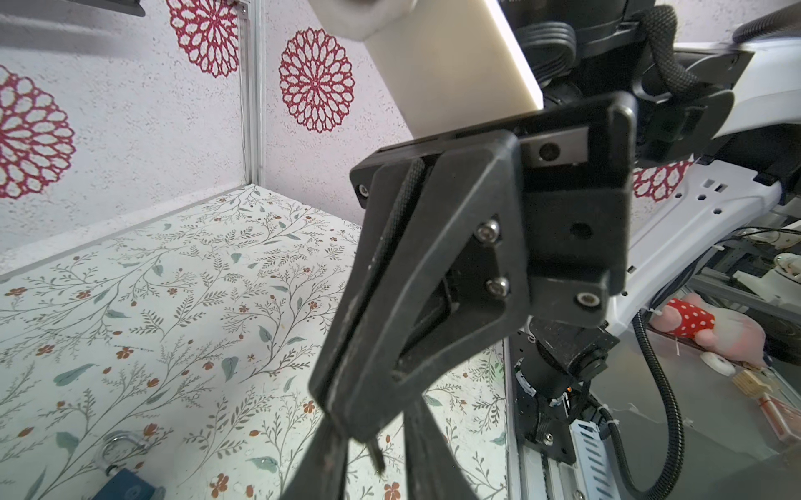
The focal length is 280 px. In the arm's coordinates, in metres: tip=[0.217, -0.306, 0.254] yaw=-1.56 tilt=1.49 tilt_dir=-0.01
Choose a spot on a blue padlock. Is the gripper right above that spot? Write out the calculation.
Blue padlock: at (126, 481)
Going straight down, the gripper lands at: (374, 409)
Gap right in the image ≈ -0.173 m
Gap up in the image ≈ 0.059 m (measured in the arm's xy plane; from this camera angle, the point appears below the landing spot)
Image right, in the arm's axes = (cos(yaw), sin(yaw)) = (cos(-1.56), sin(-1.56)) = (0.011, -1.000)
Image up, in the arm's axes = (-sin(yaw), cos(yaw)) = (1.000, 0.011)
Move = gap right · image right + gap up · image up = -0.173 · (0.011, -1.000) + 0.059 · (1.000, 0.011) = (0.057, 0.174) m
Goal = tip + move = (0.217, -0.306) + (0.057, 0.174) = (0.274, -0.132) m
Distance to move = √(0.057² + 0.174²) = 0.183 m
Lined up (within 0.02 m)? 0.183 ≥ 0.02, so no
